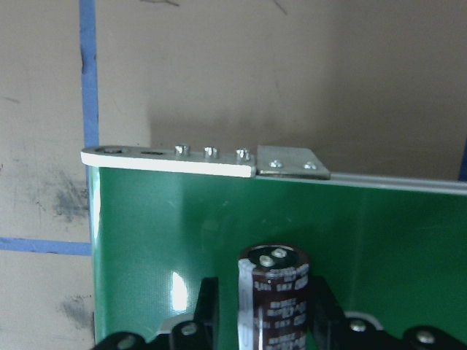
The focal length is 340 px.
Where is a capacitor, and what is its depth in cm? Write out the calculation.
Pixel: (273, 270)
Edges: (238, 296), (307, 296)
Apparent size = 307 - 238 = 69 px
Actual size ≈ 2.9 cm
Depth = focal length · actual size / apparent size = 340 · 2.9 / 69 = 14.3 cm
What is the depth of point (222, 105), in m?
0.21
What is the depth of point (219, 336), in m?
0.17
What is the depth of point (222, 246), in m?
0.16
